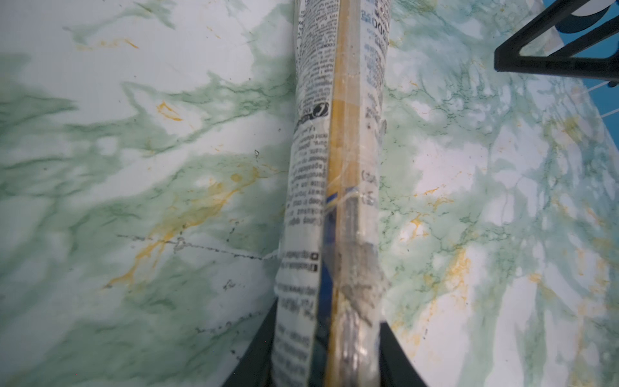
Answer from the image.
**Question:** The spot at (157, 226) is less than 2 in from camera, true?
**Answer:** no

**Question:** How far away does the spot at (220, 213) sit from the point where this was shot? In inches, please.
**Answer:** about 4.2 in

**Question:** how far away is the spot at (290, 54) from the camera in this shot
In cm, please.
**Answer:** about 14.9 cm

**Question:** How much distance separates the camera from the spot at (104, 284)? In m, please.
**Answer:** about 0.085 m

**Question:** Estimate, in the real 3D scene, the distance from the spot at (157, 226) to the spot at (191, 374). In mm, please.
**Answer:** about 59 mm

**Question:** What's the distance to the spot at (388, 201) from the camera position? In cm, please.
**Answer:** about 15.2 cm

